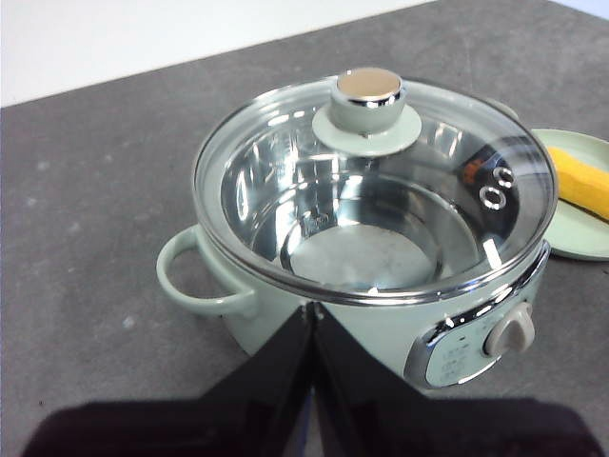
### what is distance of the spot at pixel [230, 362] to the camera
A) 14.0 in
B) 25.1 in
A)

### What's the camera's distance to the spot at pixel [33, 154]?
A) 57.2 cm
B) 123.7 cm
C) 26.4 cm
A)

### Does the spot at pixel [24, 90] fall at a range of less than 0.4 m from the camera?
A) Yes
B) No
B)

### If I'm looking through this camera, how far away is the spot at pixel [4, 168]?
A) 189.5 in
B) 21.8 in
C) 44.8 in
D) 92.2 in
B)

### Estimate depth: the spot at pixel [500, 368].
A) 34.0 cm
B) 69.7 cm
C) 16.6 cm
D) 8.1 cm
A)

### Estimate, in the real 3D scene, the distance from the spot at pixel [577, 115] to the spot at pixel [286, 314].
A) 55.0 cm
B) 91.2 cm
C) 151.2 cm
A)

